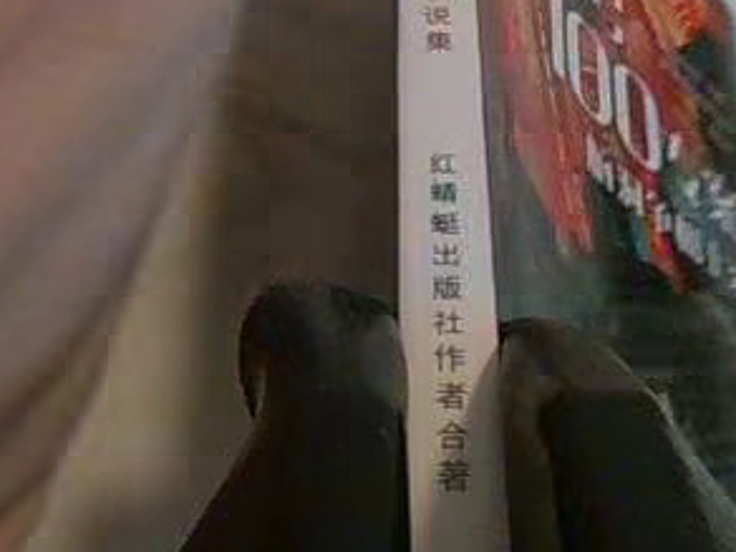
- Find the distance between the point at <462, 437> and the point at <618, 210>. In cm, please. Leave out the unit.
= 10.5
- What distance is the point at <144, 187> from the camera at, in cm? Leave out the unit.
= 18.8
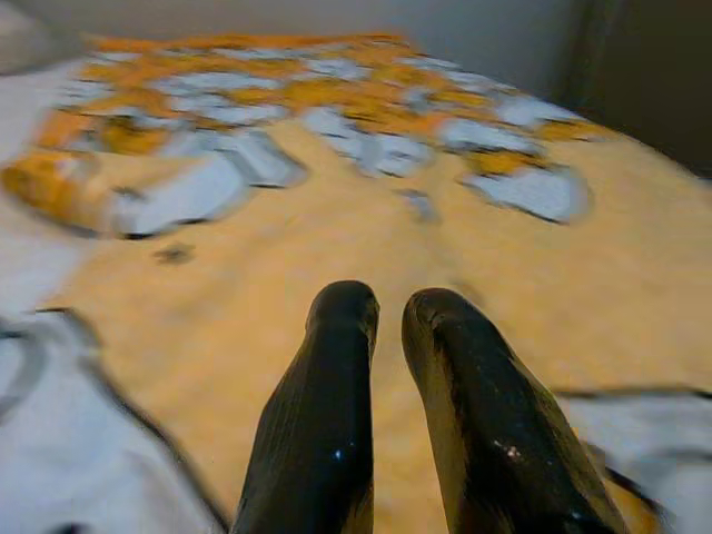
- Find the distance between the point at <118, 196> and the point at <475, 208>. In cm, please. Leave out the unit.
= 32.2
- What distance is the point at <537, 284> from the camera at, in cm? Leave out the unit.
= 35.0
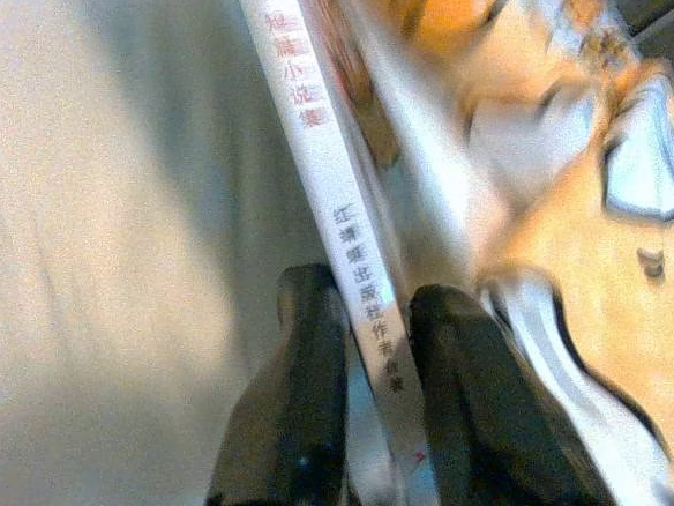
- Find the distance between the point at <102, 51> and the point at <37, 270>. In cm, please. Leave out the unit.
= 7.6
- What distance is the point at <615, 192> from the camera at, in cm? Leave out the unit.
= 24.5
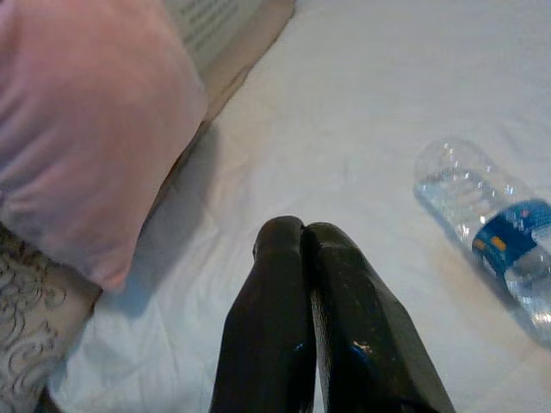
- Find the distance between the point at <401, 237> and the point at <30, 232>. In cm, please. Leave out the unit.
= 31.1
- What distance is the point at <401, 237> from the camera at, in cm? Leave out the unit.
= 31.5
